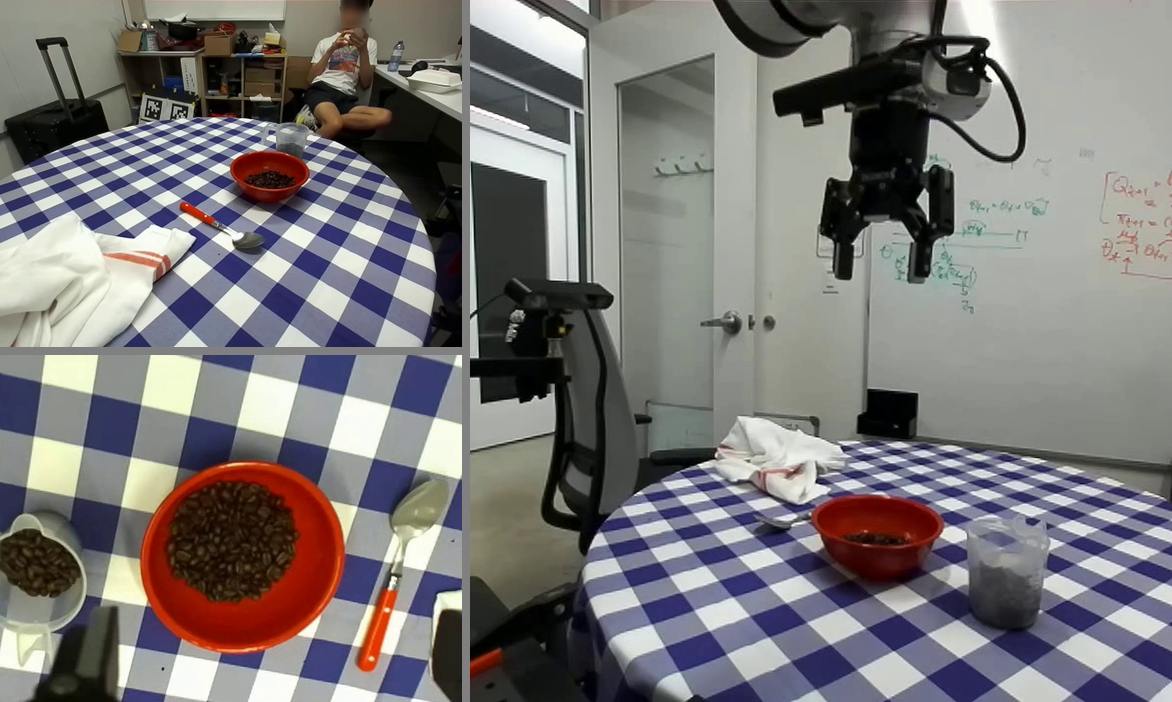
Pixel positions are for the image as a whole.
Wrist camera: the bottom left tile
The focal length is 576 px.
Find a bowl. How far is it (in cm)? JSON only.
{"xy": [235, 632], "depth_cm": 49.7}
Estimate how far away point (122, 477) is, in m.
0.48
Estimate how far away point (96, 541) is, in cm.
50.2
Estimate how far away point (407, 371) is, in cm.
46.6
